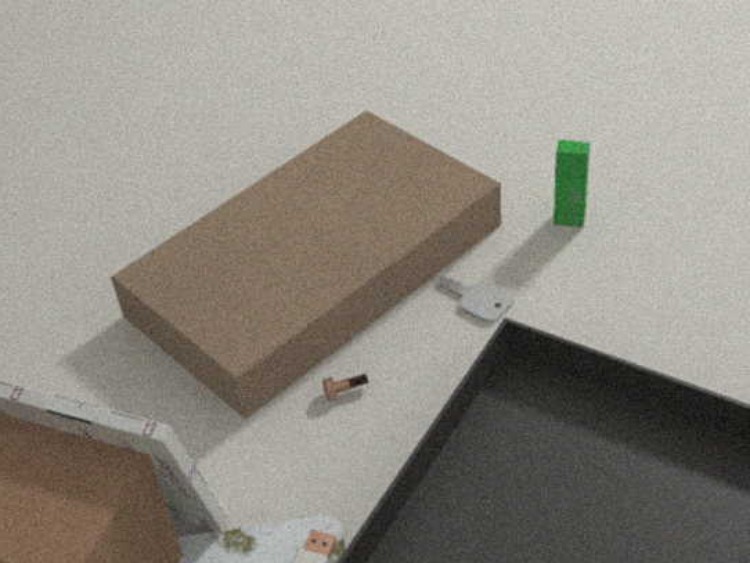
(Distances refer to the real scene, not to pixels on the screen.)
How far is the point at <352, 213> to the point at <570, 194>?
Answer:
12.1 cm
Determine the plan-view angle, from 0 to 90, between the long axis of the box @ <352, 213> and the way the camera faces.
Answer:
50°
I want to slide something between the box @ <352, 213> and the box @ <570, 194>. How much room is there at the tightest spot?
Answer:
2.9 cm
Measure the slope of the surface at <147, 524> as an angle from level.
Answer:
90°
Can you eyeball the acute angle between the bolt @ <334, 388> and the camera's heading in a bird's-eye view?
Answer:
76°
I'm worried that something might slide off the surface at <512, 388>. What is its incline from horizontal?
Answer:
0°
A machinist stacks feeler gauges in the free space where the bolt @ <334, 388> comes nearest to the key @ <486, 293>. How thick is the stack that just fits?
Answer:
6.9 cm
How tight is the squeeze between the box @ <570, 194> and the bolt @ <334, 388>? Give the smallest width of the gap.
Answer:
15.2 cm
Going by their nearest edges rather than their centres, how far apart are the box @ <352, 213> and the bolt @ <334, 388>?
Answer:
1.5 cm
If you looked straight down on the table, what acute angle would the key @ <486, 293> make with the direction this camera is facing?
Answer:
46°
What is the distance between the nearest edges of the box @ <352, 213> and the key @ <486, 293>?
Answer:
0.4 cm
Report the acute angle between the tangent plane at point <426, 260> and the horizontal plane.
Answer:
90°
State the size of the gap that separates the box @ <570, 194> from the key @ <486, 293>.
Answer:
6.0 cm
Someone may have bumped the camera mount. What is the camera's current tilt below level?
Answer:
44°
